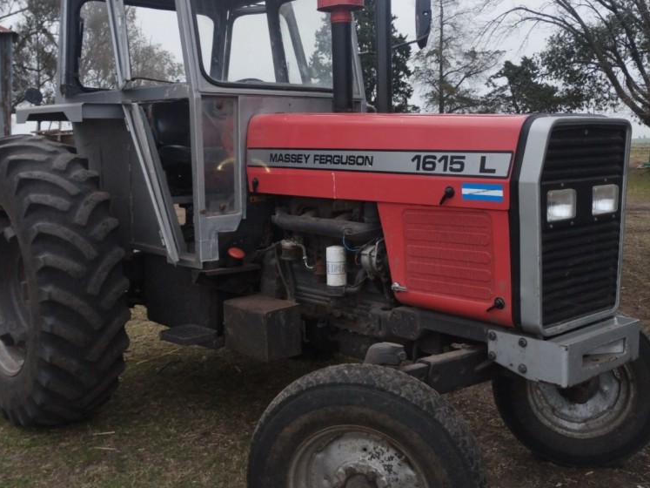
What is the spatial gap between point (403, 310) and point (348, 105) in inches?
45.3

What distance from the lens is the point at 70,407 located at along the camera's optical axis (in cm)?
385

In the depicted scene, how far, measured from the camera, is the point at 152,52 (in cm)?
384

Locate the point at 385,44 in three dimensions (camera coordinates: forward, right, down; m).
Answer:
(3.58, 0.30, -0.99)

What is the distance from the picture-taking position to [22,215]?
12.2 feet

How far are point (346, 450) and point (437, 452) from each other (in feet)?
1.31

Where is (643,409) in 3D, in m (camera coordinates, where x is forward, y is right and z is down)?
(3.43, 1.52, 0.79)

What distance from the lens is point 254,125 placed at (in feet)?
12.0

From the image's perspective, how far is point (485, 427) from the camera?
3993 mm

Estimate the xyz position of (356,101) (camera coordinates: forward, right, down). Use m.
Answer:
(4.31, 0.19, -0.85)

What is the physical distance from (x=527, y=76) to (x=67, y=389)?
1958 cm

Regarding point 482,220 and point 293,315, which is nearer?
point 482,220

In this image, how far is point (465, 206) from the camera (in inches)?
112

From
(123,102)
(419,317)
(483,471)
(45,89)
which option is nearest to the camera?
(483,471)

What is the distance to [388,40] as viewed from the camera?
3.57m

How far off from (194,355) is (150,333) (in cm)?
73

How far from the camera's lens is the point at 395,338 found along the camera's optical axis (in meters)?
3.38

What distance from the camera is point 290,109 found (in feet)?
12.7

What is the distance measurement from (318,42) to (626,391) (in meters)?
2.51

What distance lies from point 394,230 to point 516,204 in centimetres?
61

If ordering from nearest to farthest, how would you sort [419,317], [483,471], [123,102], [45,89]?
1. [483,471]
2. [419,317]
3. [123,102]
4. [45,89]

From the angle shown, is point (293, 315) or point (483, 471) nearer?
point (483, 471)
